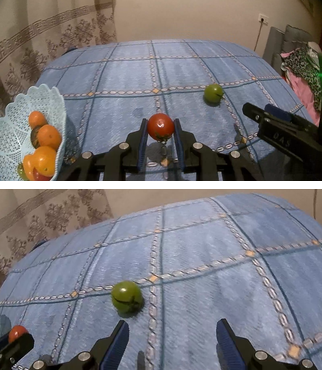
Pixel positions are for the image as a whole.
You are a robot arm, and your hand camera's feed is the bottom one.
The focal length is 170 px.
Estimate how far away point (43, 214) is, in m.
0.51
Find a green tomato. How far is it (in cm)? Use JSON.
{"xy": [127, 299], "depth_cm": 16.4}
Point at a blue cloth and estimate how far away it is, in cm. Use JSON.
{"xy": [298, 284], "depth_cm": 14.7}
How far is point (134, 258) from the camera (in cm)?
25.0
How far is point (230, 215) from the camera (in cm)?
28.5
